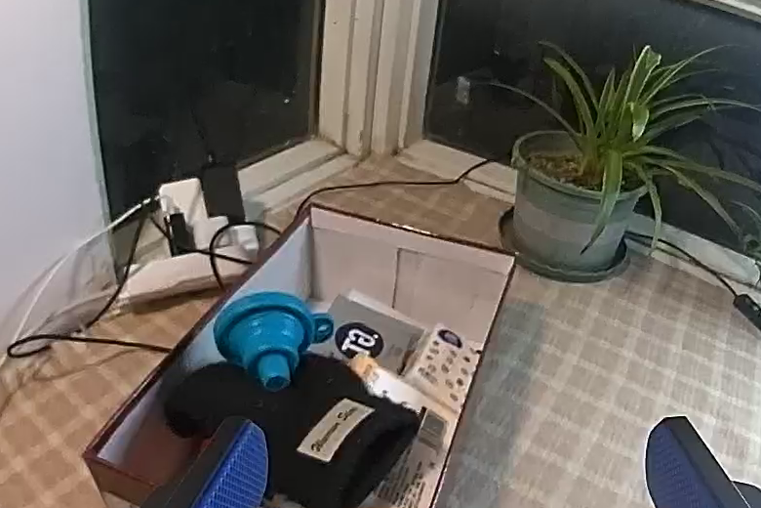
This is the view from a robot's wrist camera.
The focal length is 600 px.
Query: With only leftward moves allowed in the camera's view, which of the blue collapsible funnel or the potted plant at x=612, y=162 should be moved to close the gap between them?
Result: The potted plant
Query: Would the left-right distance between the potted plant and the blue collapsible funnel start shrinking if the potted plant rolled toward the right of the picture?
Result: No
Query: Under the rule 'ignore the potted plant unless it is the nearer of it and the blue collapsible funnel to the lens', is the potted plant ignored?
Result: Yes
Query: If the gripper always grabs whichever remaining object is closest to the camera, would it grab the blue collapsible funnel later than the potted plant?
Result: No
